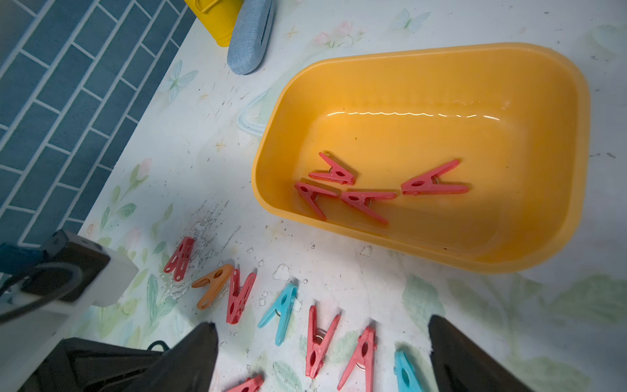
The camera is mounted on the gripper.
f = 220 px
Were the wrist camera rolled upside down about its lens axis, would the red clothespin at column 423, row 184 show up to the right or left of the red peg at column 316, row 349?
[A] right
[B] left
B
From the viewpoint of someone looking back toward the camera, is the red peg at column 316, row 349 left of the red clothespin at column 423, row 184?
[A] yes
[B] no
B
